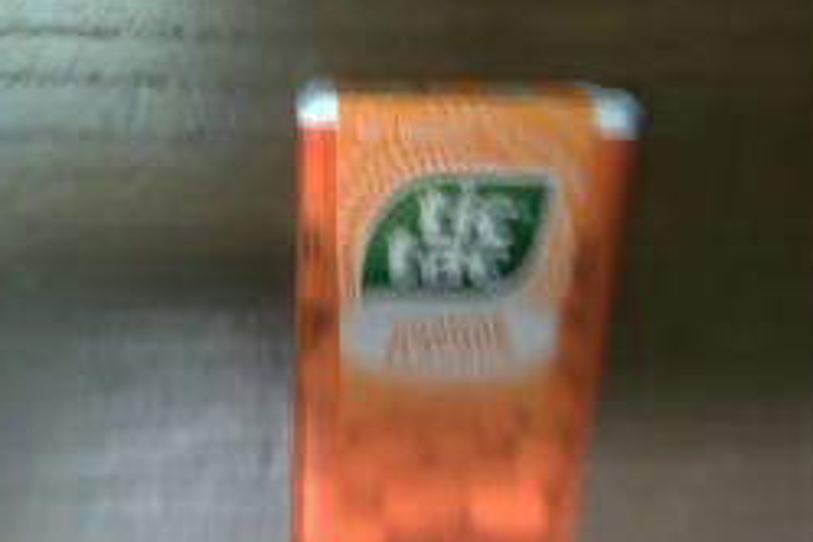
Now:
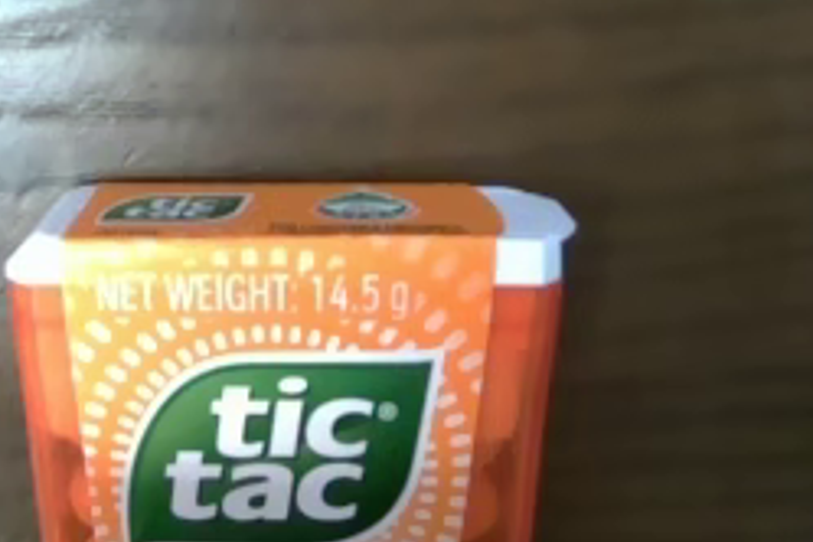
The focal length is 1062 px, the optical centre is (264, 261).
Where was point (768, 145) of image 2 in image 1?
[810, 81]
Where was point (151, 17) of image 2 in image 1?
out of view
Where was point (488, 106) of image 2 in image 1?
[628, 47]
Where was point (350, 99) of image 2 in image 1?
[540, 40]
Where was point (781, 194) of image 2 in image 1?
out of view
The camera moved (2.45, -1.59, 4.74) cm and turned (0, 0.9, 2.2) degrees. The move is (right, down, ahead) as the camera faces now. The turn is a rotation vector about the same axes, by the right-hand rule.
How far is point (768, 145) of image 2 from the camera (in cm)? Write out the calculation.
Same point in image 1: (810, 81)
Lens distortion: small
With the camera's turn undone = (810, 81) rotated by (0, -0.9, -2.2) degrees = (782, 62)
Disparity in y = 62 − 145 = -83 px
Pixels from centre = 62 − 261 = -199 px
Depth = (focal length × move down − pixels from centre × move ahead) / disparity = (1062 × (-1.59) − (-199) × 4.74) / (-83) = (-1688.58 − (-943.26)) / (-83) = -745.32 / (-83) = 9.0 cm
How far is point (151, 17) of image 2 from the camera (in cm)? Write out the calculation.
Same point in image 1: out of view, so can't triangulate
Estimated depth ≈ 8.3 cm
